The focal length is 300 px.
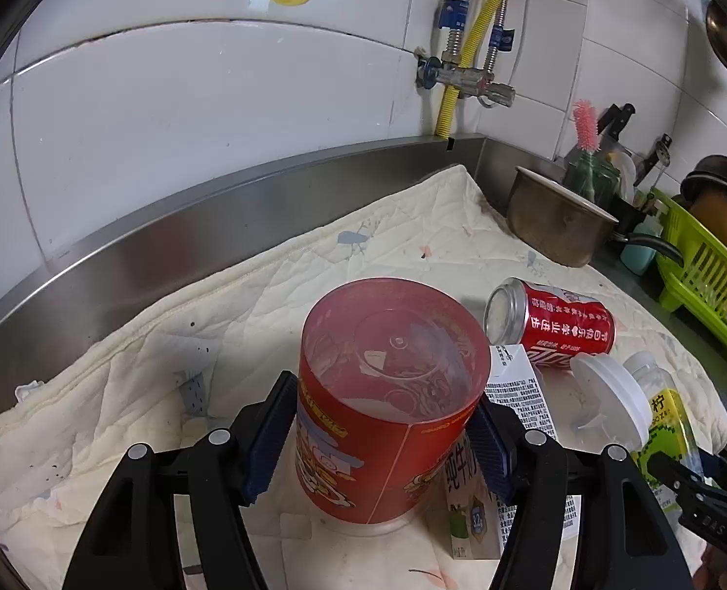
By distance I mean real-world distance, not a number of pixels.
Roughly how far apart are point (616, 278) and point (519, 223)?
0.23m

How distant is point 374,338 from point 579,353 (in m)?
0.19

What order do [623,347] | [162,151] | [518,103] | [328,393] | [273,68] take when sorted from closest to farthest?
[328,393], [162,151], [273,68], [623,347], [518,103]

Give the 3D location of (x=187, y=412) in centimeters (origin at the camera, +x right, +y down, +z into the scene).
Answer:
(-11.4, 7.4, 15.8)

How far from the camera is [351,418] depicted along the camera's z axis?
0.07 m

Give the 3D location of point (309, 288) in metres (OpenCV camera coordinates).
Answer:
(-0.044, -0.006, 0.246)

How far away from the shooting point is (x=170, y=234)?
0.14 metres

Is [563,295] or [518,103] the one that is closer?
[563,295]

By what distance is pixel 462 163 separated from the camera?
44.6 cm

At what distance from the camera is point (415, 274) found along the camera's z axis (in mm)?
300

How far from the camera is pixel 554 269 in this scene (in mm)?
350

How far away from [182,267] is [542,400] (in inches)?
8.11

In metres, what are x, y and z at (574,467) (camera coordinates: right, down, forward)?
(0.060, 0.050, 0.060)

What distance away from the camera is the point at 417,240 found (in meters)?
0.34

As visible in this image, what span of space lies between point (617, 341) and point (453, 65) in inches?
14.39

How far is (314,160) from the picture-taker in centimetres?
21.1

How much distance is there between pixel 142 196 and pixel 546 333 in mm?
273

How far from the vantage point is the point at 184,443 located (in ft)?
0.47

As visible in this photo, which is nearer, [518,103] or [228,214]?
[228,214]

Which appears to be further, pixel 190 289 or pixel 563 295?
pixel 563 295

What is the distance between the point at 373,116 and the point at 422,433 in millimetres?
289

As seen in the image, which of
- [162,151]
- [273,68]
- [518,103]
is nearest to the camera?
[162,151]

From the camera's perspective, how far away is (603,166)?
41.1cm
